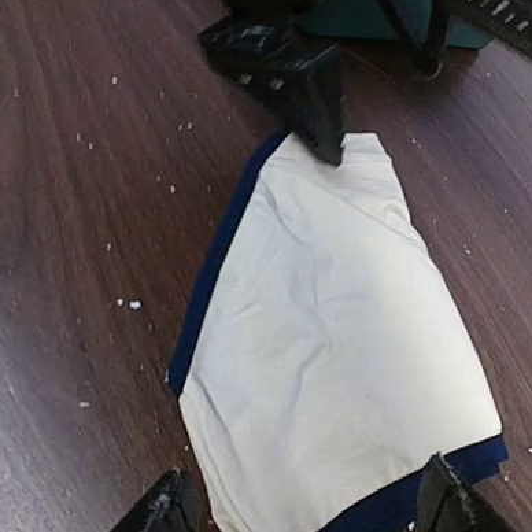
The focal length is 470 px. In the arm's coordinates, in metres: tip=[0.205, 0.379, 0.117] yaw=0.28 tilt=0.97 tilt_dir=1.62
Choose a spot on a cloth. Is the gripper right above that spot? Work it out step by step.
Cloth: at (325, 372)
Where the gripper would land: (235, 489)
Offset right in the image ≈ 0.038 m
Offset up in the image ≈ 0.054 m
Image right, in the arm's axes = (cos(yaw), sin(yaw)) = (cos(0.28), sin(0.28)) = (0.961, 0.276)
Image up, in the arm's axes = (-sin(yaw), cos(yaw)) = (-0.276, 0.961)
Move = offset right * image right + offset up * image up = 0.038 * (0.961, 0.276) + 0.054 * (-0.276, 0.961) = (0.022, 0.062) m
New position = tip + move = (0.205, 0.379) + (0.022, 0.062) = (0.227, 0.441) m
Distance to move = sqrt(0.022^2 + 0.062^2) = 0.066 m
Lined up (within 0.02 m)? 0.066 >= 0.02, so no
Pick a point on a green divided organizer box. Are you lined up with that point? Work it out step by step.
Green divided organizer box: at (331, 21)
Where the gripper would land: (235, 489)
Offset right in the image ≈ 0.046 m
Offset up in the image ≈ 0.300 m
Image right, in the arm's axes = (cos(yaw), sin(yaw)) = (cos(0.28), sin(0.28)) = (0.961, 0.276)
Image up, in the arm's axes = (-sin(yaw), cos(yaw)) = (-0.276, 0.961)
Move = offset right * image right + offset up * image up = 0.046 * (0.961, 0.276) + 0.300 * (-0.276, 0.961) = (-0.039, 0.301) m
New position = tip + move = (0.205, 0.379) + (-0.039, 0.301) = (0.166, 0.680) m
Distance to move = sqrt((-0.039)^2 + 0.301^2) = 0.304 m
Lined up (within 0.02 m)? 0.304 >= 0.02, so no
